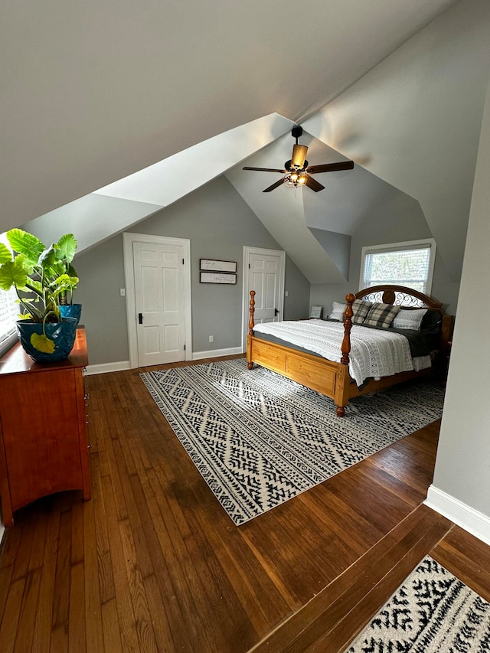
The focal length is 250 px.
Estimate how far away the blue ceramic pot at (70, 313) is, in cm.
201.6
